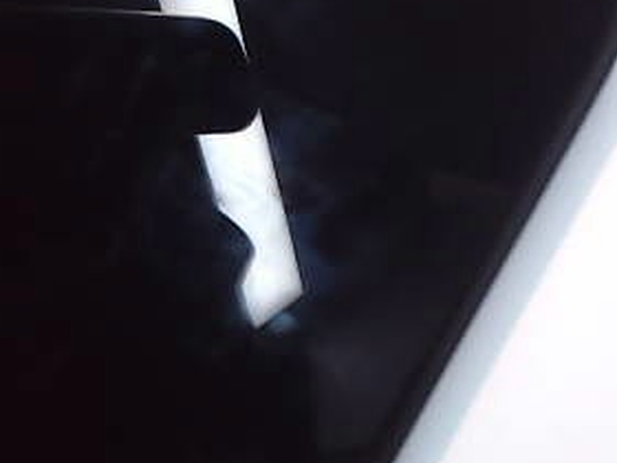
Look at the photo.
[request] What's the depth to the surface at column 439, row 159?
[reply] 10.7 cm, roughly.
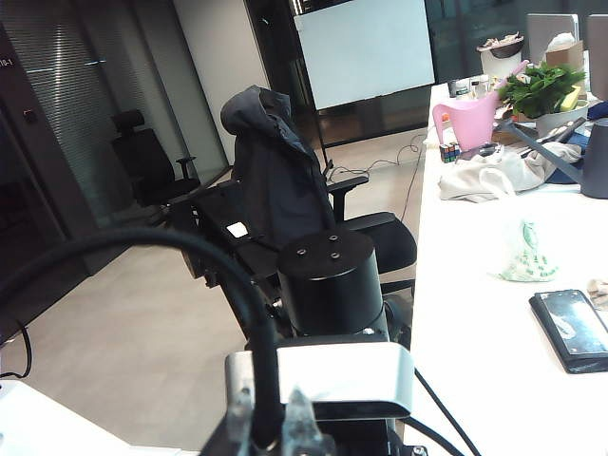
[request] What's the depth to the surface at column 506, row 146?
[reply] 141.7 cm, roughly.
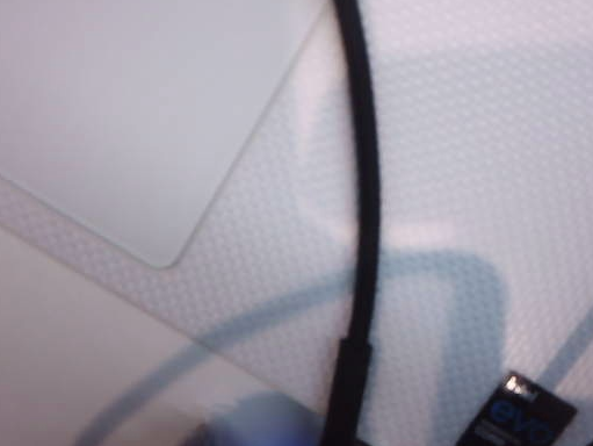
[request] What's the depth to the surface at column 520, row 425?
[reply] 9.3 cm, roughly.
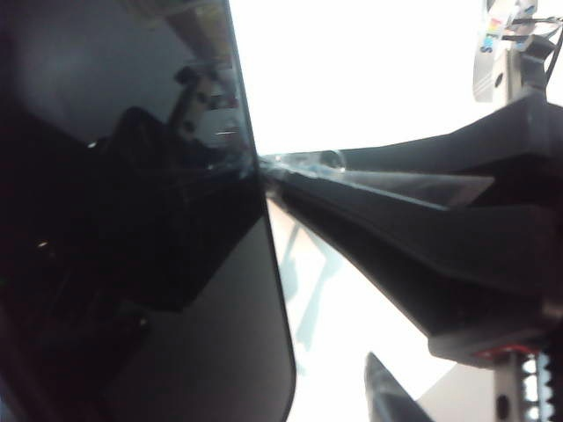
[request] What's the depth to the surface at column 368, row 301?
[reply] 23.5 cm, roughly.
